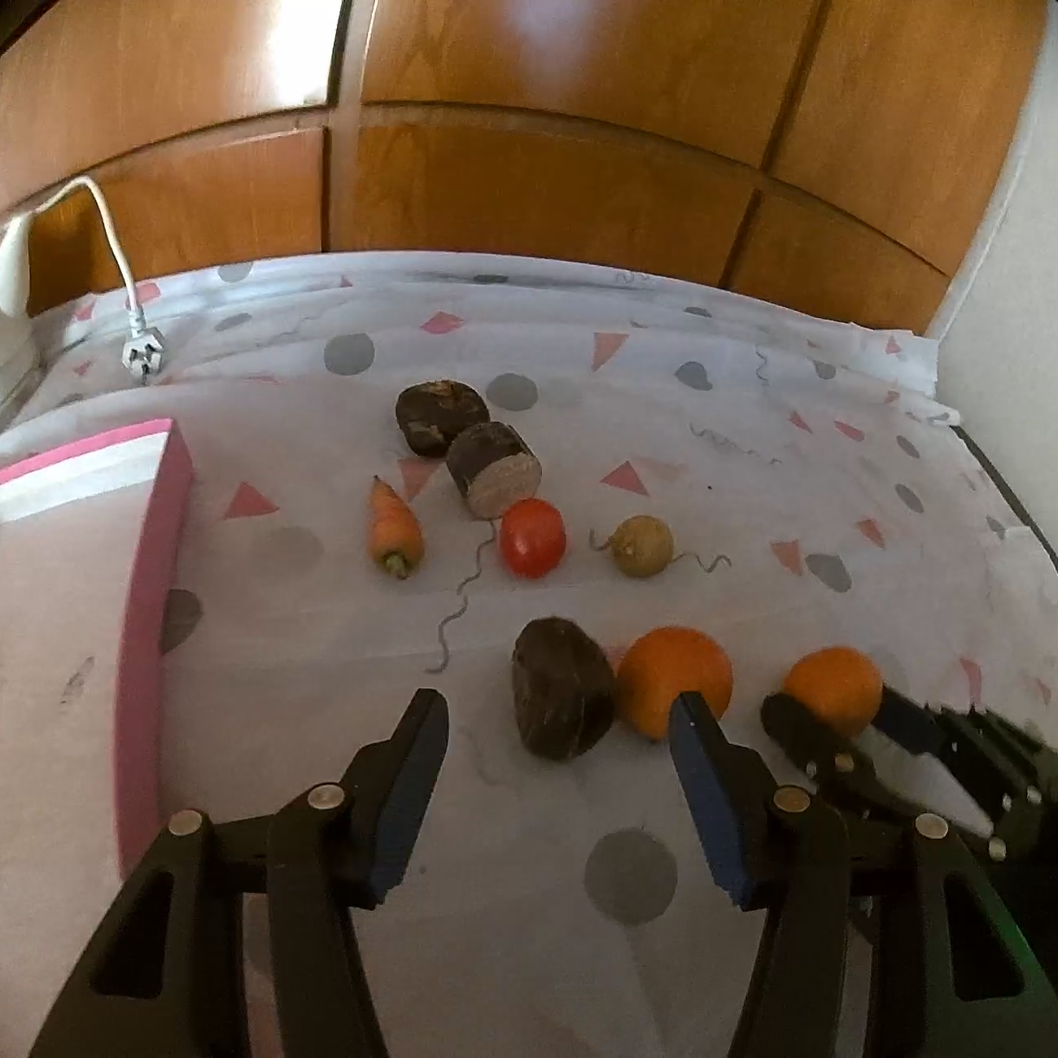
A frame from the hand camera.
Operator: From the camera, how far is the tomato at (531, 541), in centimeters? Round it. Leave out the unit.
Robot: 18
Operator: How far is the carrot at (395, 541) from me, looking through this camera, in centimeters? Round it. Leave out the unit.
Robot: 17
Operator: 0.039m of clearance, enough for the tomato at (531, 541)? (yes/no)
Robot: yes
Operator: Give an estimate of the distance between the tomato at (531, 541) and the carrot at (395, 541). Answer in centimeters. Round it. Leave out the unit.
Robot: 5
